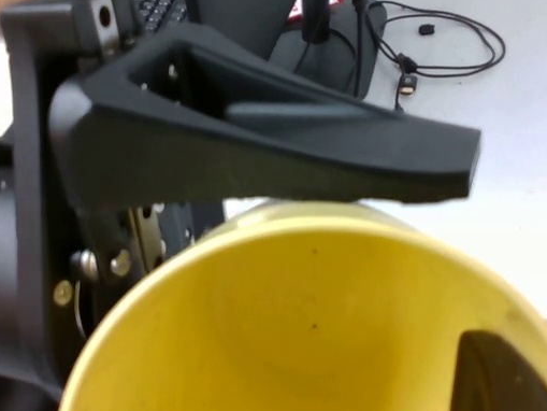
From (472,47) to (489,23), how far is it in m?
0.06

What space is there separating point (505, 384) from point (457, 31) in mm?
817

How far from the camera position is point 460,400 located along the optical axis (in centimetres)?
11.5

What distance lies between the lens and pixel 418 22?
0.87 meters

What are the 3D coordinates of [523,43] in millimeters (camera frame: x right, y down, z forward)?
(306, -199, 813)

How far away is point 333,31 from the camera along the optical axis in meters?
0.86

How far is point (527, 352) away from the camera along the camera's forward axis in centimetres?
10.4

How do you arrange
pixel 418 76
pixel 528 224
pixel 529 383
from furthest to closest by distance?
pixel 418 76
pixel 528 224
pixel 529 383

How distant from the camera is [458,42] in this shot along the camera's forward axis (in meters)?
0.83

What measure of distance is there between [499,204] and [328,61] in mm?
296

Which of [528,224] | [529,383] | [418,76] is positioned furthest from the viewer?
[418,76]

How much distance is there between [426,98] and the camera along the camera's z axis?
2.483 feet

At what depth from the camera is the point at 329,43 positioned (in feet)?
2.78

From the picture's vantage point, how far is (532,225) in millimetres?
612

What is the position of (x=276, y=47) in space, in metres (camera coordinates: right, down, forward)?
(0.004, -0.208, 0.853)

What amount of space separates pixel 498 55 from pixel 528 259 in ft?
1.04

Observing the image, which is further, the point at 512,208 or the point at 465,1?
the point at 465,1

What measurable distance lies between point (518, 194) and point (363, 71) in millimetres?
253

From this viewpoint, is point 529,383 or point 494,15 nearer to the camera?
point 529,383

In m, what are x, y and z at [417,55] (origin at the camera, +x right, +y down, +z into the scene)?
(0.179, -0.187, 0.817)

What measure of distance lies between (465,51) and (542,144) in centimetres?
18.4

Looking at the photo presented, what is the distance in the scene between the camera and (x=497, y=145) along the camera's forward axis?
69.1 cm

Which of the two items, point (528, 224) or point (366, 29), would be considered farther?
point (366, 29)
